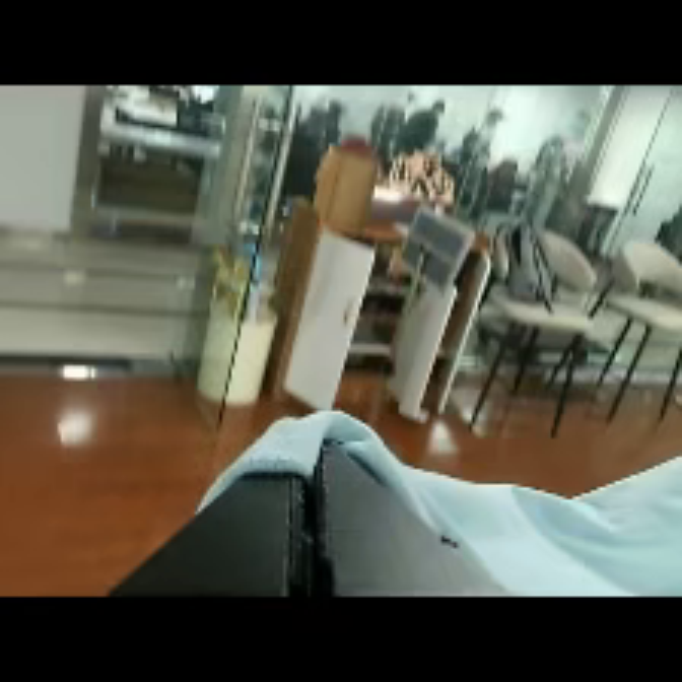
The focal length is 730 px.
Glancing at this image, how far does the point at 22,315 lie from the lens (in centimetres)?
211.8

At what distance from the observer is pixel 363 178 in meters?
2.172

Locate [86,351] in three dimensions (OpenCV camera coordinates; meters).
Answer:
(-0.712, -0.003, 2.256)

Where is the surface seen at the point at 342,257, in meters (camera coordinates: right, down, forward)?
(0.072, -0.278, 2.129)

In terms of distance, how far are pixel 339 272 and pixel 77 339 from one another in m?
0.819

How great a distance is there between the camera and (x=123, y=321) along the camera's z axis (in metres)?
2.272

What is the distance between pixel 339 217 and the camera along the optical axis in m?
2.201

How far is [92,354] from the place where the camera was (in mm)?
2267

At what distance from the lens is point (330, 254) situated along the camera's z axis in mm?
2147

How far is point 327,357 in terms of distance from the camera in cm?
222.4

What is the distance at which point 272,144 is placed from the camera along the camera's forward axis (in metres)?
2.159

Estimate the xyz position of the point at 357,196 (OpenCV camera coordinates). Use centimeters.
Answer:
(12.0, -46.9, 219.0)

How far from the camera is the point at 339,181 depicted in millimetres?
2153
